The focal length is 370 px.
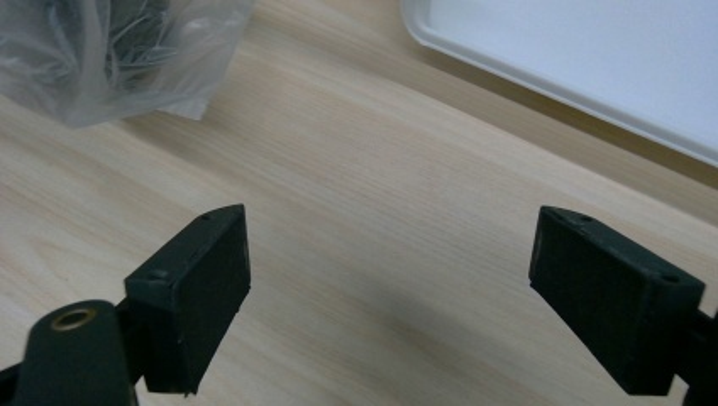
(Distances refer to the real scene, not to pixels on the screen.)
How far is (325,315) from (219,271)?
7.5 cm

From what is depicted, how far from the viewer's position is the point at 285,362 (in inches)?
5.56

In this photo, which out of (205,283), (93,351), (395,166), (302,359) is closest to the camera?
(93,351)

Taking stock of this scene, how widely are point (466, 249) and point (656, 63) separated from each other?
13.6cm

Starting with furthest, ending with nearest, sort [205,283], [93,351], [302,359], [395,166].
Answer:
[395,166]
[302,359]
[205,283]
[93,351]

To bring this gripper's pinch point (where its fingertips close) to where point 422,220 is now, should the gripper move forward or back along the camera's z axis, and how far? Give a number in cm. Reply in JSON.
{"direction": "forward", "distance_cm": 4.5}

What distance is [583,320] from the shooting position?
3.17 inches

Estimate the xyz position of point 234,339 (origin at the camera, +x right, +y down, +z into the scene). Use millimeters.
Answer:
(-49, 54, 144)

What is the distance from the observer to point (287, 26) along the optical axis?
19.2 cm

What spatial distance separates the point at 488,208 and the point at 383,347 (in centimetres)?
7.3

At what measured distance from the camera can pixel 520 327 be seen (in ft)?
0.469

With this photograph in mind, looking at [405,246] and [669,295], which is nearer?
[669,295]

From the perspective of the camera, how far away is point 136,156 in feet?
0.559

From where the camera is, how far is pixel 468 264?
0.151 m

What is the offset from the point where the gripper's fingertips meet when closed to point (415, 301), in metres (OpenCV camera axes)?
(0.014, 0.033, 0.035)

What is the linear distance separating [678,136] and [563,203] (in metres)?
0.058

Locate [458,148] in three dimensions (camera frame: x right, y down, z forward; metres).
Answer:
(0.045, -0.025, 0.168)

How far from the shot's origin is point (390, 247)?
154 mm

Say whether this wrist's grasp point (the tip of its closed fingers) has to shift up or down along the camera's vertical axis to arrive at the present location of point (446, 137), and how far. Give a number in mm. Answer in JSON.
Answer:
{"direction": "up", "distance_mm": 36}

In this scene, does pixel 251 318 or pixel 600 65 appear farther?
pixel 600 65

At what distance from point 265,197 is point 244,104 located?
0.163 feet

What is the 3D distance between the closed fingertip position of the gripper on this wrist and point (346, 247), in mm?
46

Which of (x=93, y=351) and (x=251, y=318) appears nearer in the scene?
(x=93, y=351)

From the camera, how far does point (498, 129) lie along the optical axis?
170 millimetres

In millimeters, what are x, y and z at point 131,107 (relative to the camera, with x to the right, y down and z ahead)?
(-102, -43, 164)

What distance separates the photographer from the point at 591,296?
7.8 centimetres

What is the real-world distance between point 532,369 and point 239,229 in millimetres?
120
